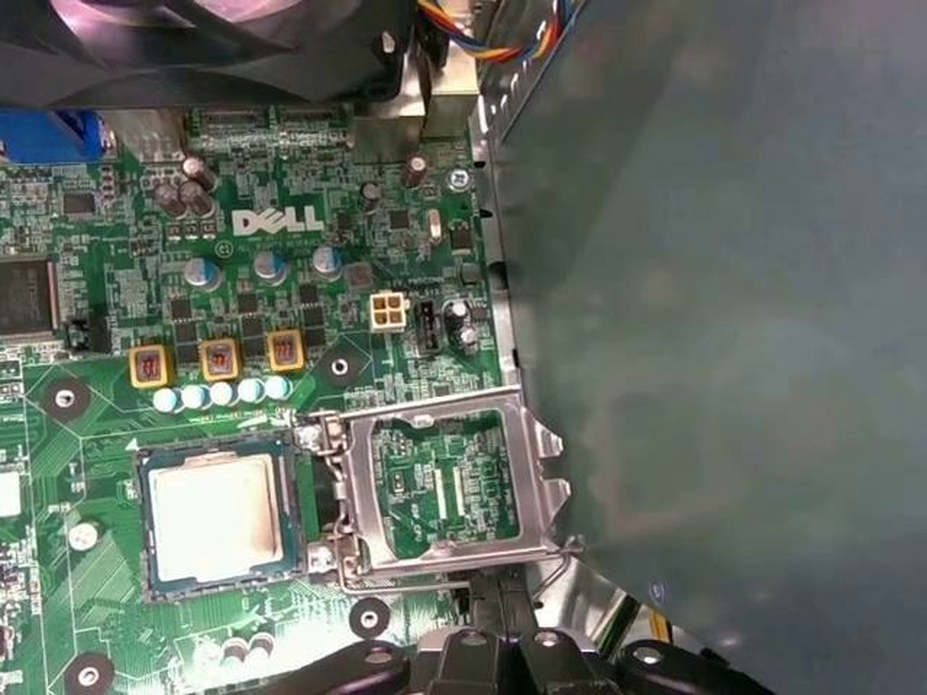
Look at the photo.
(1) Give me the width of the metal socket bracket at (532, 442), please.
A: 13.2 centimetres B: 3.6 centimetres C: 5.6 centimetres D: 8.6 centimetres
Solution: C
